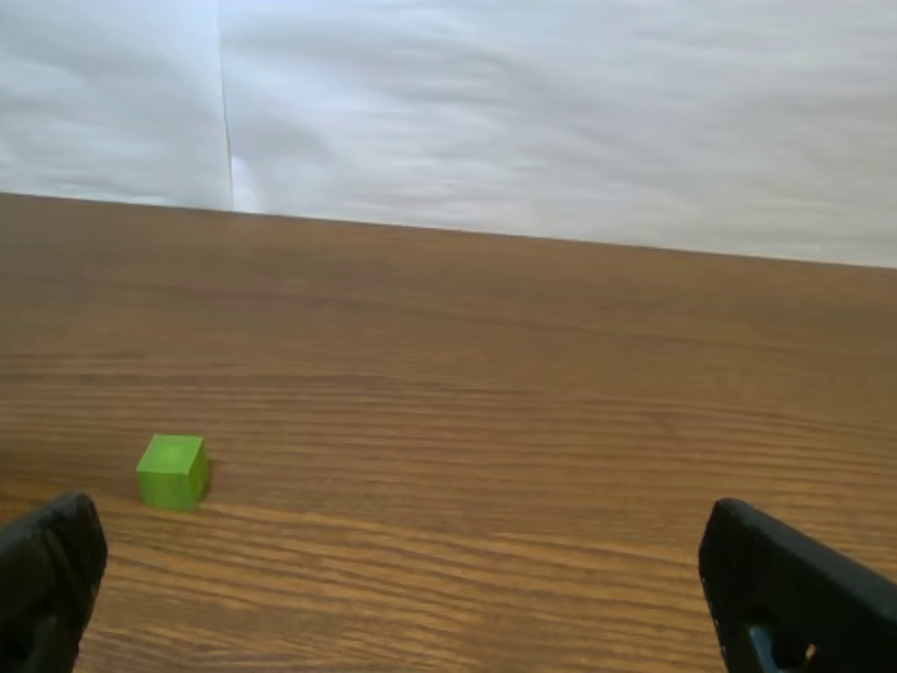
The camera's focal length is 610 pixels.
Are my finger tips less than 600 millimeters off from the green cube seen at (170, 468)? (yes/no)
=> yes
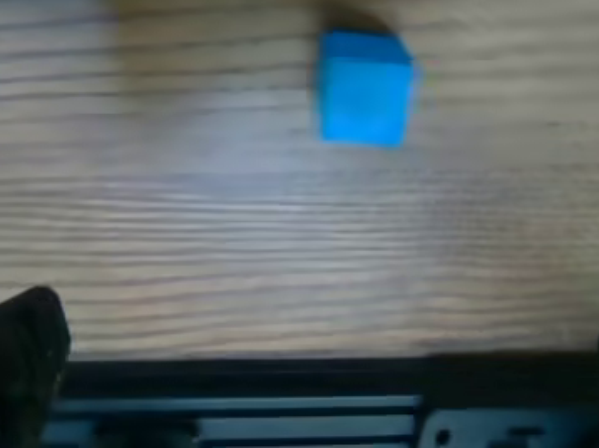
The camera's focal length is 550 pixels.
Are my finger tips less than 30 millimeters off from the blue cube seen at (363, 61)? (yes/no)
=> no
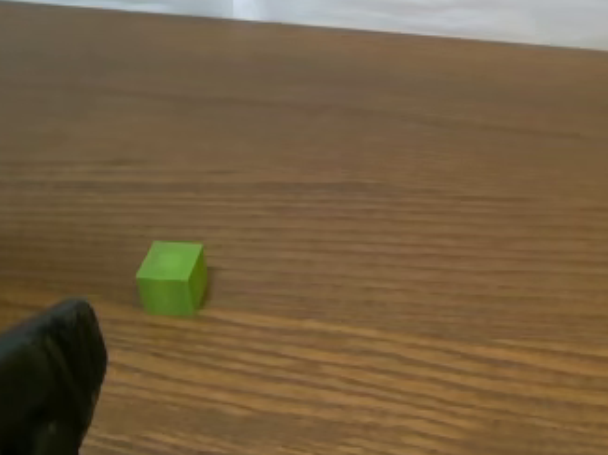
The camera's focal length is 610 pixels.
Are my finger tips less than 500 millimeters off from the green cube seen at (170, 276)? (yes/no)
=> yes
